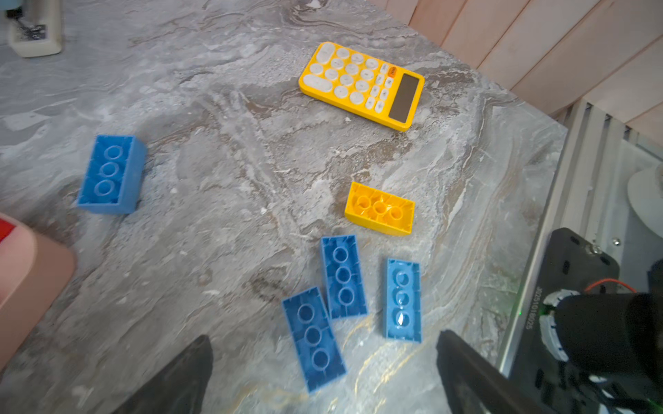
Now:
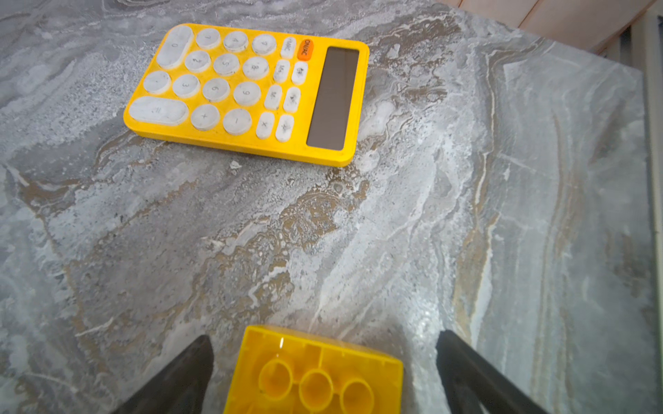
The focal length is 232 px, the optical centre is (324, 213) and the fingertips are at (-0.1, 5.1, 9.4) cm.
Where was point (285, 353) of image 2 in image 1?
[367, 194]
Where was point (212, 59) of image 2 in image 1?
[344, 65]
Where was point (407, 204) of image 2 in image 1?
[429, 158]
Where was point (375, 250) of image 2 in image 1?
[410, 174]
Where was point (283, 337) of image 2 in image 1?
[367, 188]
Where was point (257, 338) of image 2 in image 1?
[356, 187]
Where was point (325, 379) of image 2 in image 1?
[383, 205]
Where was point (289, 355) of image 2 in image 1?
[369, 195]
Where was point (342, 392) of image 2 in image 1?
[390, 210]
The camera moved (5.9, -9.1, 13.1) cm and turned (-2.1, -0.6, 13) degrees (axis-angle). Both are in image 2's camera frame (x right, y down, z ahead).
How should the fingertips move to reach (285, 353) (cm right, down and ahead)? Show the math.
In image 1: (367, 194)
Lens distortion: small
Without the rotation = (367, 194) rotated by (2.1, 0.6, -13) degrees = (363, 176)
Disparity in y = 176 - 353 = -177 px
Pixels from centre = 176 - 213 = -37 px
Depth = (focal length · move down - pixels from centre · move ahead) / disparity = (232 · (-9.1) - (-37) · 13.1) / (-177) = (-2111.2 - (-484.7)) / (-177) = -1626.5 / (-177) = 9.2 cm
Right of the camera ≈ -1.6 cm
Down from the camera ≈ 5.1 cm
From the fingertips = (right, down, depth) - fingertips = (-1.6, 5.1, 9.2) - (-0.1, 5.1, 9.4) = (-1.5, 0.0, -0.2) cm
Would the fingertips close on that exact spot? yes
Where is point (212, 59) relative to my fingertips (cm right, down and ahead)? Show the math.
In image 1: (344, 65)
Lens distortion: small
Without the rotation = (344, 65) rotated by (2.1, 0.6, -13) degrees = (311, 52)
Disparity in x = 311 - 212 = 99 px
Pixels from centre = 311 - 324 = -13 px
Depth = (focal length · move right - pixels from centre · move ahead) / disparity = (232 · 5.9 - (-13) · 13.1) / 99 = (1368.8 - (-170.3)) / 99 = 1539.1 / 99 = 15.5 cm
Right of the camera ≈ -7.6 cm
Down from the camera ≈ -9.6 cm
From the fingertips = (right, down, depth) - fingertips = (-7.6, -9.6, 15.5) - (-0.1, 5.1, 9.4) = (-7.5, -14.7, 6.1) cm
Would the fingertips close on that exact spot? no
